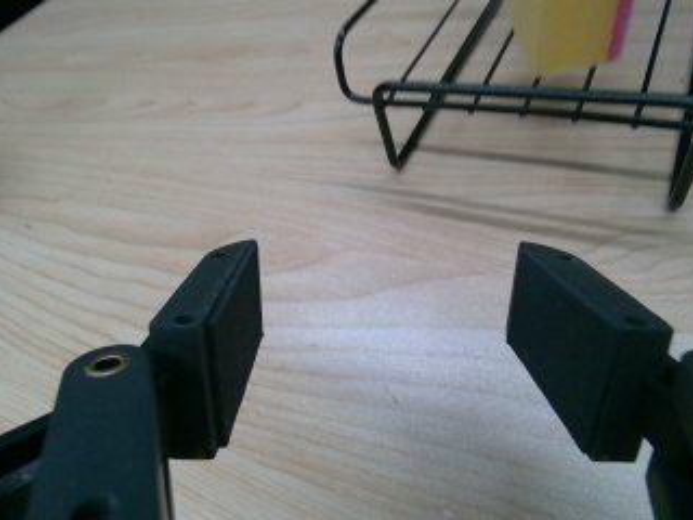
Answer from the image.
Question: Verify: point column 462, row 469 has smaller depth from the camera than the sponge at column 564, row 33.
Answer: yes

Question: Compute the depth of point column 564, row 215 in camera coordinates.
Answer: 17.3 cm

Question: Point column 494, row 401 and point column 360, row 107: which is further from the camera?
Answer: point column 360, row 107

Question: What's the range from the camera to point column 176, row 479?
Answer: 15.0 cm

Question: Quick one: depth of point column 637, row 367?
Answer: 6.9 cm

